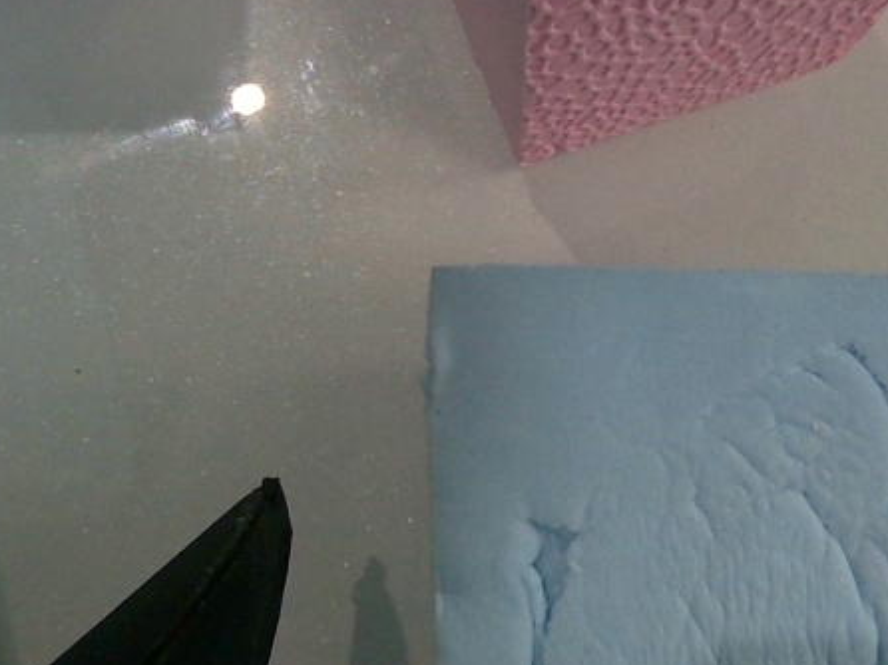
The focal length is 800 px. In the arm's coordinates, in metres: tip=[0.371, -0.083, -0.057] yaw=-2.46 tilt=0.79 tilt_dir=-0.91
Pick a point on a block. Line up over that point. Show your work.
Block: at (779, 514)
Spot straight below the gripper: (588, 472)
Gap right in the image: about 0.011 m
Gap up in the image: about -0.005 m
Image right, in the arm's axes = (cos(yaw), sin(yaw)) = (cos(-2.46), sin(-2.46)) = (-0.777, -0.630)
Image up, in the arm's axes = (-sin(yaw), cos(yaw)) = (0.630, -0.777)
Move = gap right * image right + gap up * image up = 0.011 * (-0.777, -0.630) + (-0.005) * (0.630, -0.777) = (-0.012, -0.003) m
New position = tip + move = (0.371, -0.083) + (-0.012, -0.003) = (0.359, -0.086) m
Length of the move = sqrt((-0.012)^2 + (-0.003)^2) = 0.012 m
Lined up before the move (within 0.02 m)? 0.012 < 0.02, so yes
